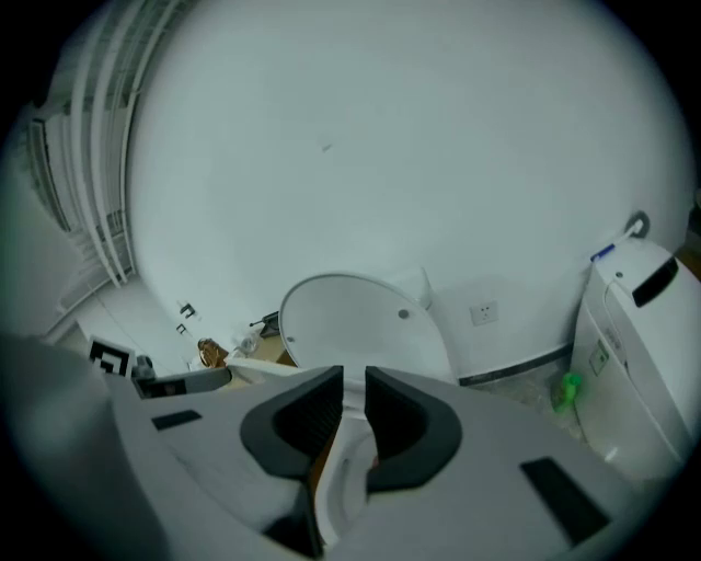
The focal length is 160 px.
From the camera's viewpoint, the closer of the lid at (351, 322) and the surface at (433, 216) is the lid at (351, 322).
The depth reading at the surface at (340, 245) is 0.46 meters.
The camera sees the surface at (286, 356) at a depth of 0.49 meters.
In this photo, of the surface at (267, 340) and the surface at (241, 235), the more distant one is the surface at (267, 340).
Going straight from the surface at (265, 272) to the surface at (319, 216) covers 0.33 meters.
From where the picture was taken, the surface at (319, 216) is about 0.43 meters away.
